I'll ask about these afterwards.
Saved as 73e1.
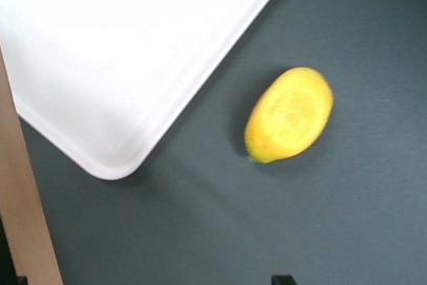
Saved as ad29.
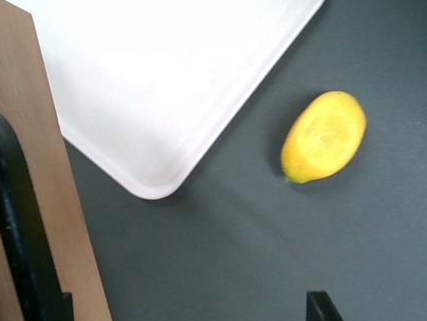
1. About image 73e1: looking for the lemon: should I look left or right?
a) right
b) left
a) right
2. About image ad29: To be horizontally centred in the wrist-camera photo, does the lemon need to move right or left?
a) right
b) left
b) left
